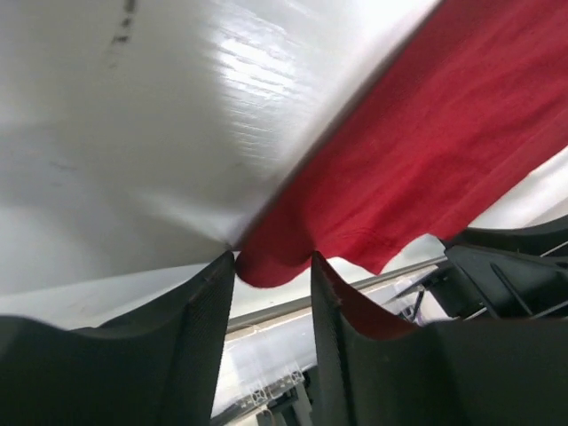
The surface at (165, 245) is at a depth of 12cm.
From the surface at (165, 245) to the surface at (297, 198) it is 5cm.
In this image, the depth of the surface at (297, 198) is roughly 13cm.
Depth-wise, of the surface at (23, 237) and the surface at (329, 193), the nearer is the surface at (23, 237).
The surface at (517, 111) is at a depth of 16cm.
